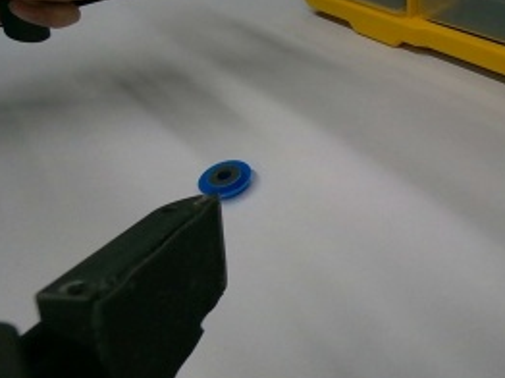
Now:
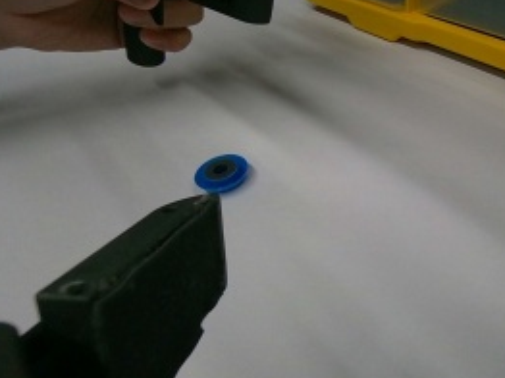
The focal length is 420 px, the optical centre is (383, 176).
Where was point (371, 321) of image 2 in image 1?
[375, 327]
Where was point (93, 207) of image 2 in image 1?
[98, 214]
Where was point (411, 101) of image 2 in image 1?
[413, 106]
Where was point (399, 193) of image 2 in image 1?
[402, 199]
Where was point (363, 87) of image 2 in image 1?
[365, 93]
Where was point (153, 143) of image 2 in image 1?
[157, 150]
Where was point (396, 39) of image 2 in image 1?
[398, 45]
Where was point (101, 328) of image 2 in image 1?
on the gripper
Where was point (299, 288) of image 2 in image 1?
[303, 295]
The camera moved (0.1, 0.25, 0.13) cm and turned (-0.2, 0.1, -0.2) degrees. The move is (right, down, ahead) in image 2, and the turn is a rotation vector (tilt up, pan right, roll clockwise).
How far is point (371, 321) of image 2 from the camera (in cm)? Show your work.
Match in image 1: (375, 327)
Lens distortion: small
With the camera's turn undone = (375, 327) rotated by (0.2, -0.1, 0.2) degrees = (374, 325)
Parallax in y = 325 - 321 = 4 px, too small to triangulate
Depth by eye ≈ 16.9 cm
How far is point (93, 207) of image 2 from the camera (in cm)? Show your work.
Match in image 1: (98, 214)
Lens distortion: small
With the camera's turn undone = (98, 214) rotated by (0.2, -0.1, 0.2) degrees = (97, 212)
Parallax in y = 212 - 207 = 5 px, too small to triangulate
Depth by eye ≈ 22.7 cm
